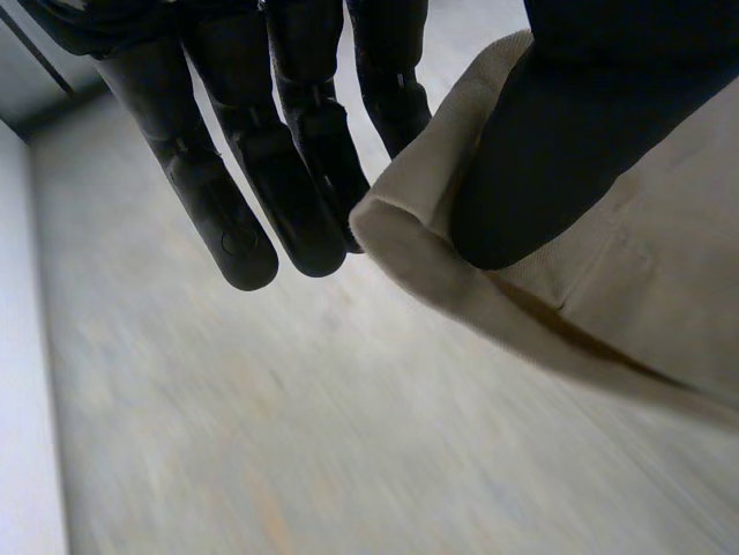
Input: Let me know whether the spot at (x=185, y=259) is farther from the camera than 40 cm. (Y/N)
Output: Y
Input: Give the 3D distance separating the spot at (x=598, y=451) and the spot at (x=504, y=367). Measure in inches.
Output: roughly 4.9 in
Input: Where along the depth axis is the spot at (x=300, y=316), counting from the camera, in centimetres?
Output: Around 63.1 cm.
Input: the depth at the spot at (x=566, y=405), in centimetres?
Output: It's 47.9 cm away.
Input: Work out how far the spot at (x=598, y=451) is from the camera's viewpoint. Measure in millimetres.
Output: Close to 447 mm.
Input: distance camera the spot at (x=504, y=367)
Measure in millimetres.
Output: About 520 mm from the camera.
